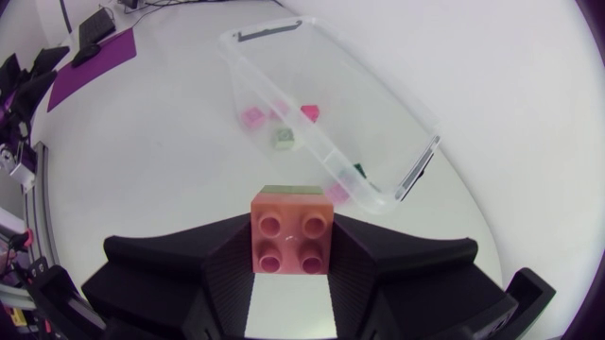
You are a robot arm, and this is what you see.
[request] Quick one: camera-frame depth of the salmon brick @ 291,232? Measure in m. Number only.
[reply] 0.084
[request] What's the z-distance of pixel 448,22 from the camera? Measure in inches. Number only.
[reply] 12.3
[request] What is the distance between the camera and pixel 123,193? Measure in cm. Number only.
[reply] 27.5
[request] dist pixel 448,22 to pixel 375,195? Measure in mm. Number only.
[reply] 461
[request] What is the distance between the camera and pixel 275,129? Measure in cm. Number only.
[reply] 29.9
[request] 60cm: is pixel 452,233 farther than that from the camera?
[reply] nope
